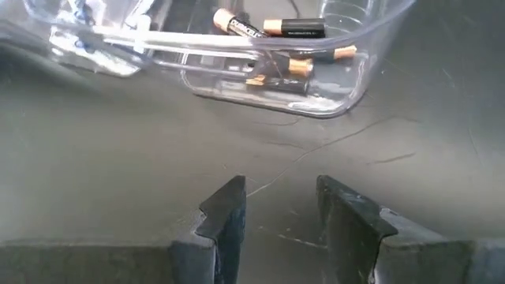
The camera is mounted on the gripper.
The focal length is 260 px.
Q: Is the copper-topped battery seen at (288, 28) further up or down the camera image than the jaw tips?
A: up
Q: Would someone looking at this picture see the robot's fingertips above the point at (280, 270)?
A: yes
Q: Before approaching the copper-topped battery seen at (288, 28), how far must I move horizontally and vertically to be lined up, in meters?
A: 0.015 to the right, 0.069 up
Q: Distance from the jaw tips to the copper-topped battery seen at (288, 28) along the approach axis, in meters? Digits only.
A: 0.112
